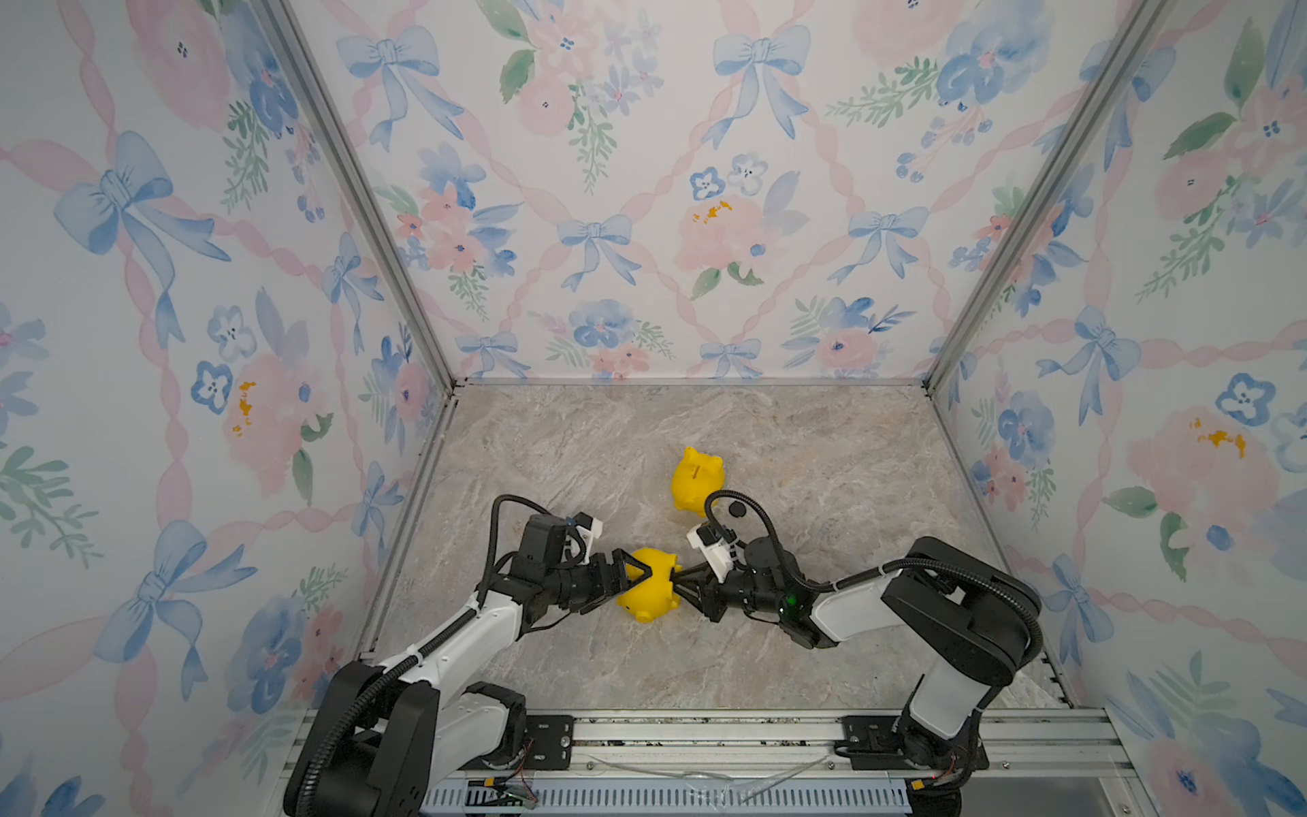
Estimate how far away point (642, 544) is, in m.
0.970
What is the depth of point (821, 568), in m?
0.939
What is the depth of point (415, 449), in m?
1.149
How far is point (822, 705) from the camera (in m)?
0.798
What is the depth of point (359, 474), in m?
0.922
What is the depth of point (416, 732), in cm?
41.6
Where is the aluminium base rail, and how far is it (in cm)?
(673, 754), 75.2 cm
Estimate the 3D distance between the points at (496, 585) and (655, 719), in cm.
35.2
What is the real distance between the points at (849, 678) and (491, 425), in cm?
87.1
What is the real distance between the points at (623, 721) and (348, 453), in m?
0.648
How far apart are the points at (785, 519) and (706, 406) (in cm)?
33.0
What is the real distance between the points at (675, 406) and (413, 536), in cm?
61.6
